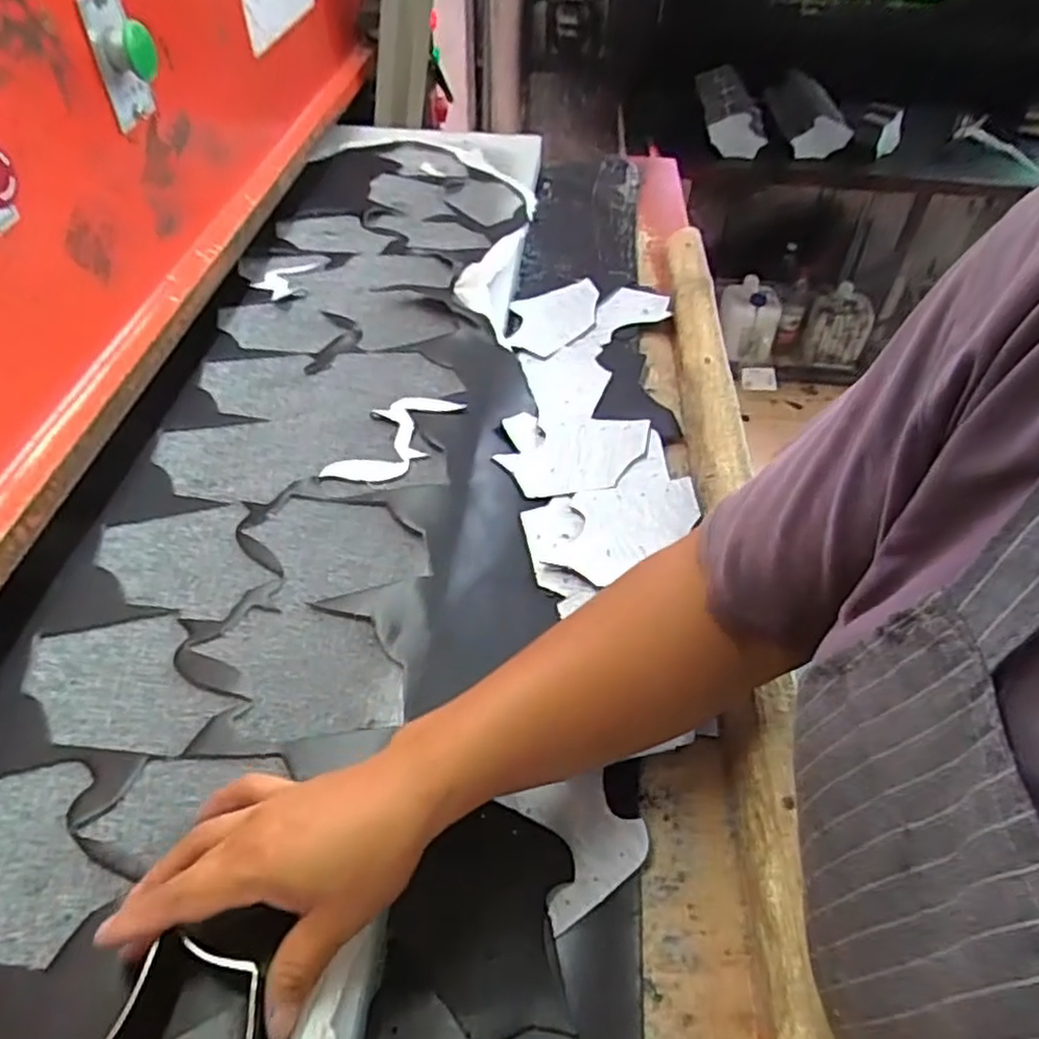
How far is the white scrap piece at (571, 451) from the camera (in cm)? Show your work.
Edges: (493, 456), (632, 464)
Physical span ≈ 12.4 cm
Span in pixels = √((632 − 493)² + (464 − 456)²) = 139 px
Focal length ≈ 720 px
Distance = focal length × physical span ÷ span in pixels = 720 × 12.4 ÷ 139 = 64.2 cm
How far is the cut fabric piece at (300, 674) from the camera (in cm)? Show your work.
Edges: (198, 650), (382, 650)
Physical span ≈ 12.1 cm
Span in pixels = 382 − 198 = 184 px
Distance = focal length × physical span ÷ span in pixels = 720 × 12.1 ÷ 184 = 47.3 cm
